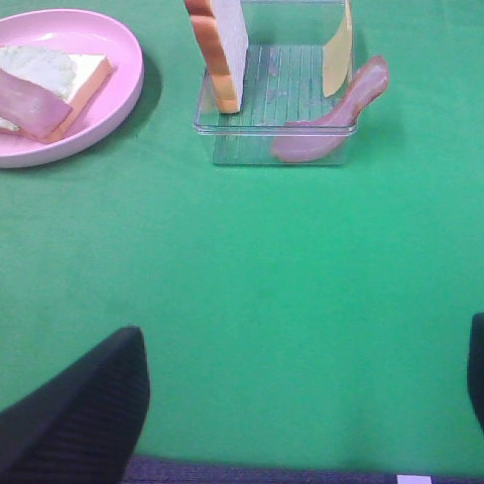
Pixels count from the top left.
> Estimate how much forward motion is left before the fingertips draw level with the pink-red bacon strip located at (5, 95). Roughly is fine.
~35 centimetres
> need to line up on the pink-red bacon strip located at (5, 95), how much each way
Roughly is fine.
25 centimetres to the left / 2 centimetres up
